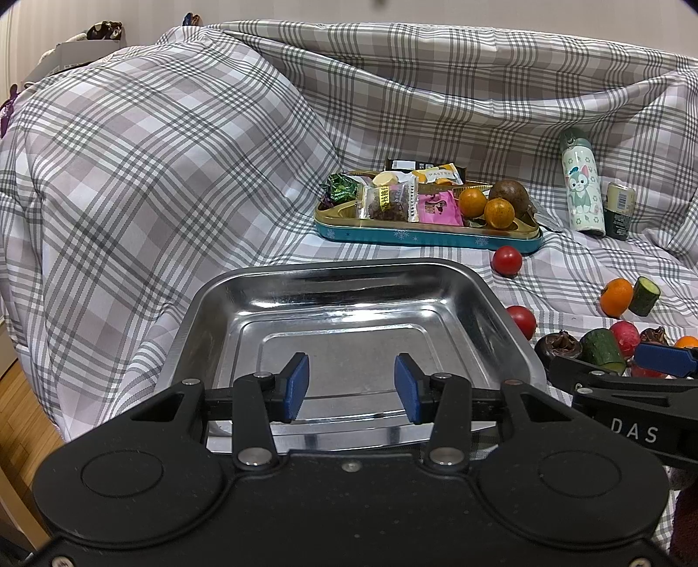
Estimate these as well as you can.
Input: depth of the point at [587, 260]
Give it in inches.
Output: 13.4 inches
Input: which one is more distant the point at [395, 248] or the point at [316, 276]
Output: the point at [395, 248]
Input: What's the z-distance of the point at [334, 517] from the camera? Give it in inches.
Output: 1.7 inches
